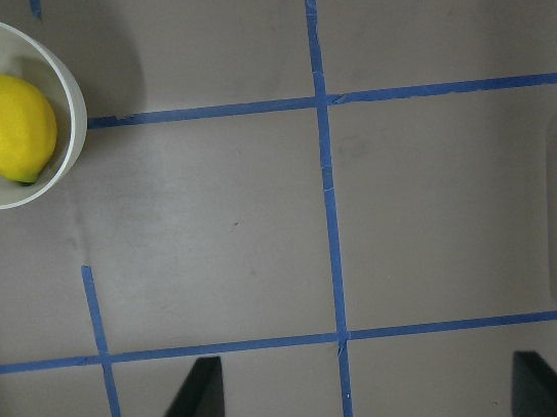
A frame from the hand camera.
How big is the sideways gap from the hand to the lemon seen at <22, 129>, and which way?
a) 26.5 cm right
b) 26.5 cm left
b)
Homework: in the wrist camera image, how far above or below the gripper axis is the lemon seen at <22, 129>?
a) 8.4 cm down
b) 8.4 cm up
b)
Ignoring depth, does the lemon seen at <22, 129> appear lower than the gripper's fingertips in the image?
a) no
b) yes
a)
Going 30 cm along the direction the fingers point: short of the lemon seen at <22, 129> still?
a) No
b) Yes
a)
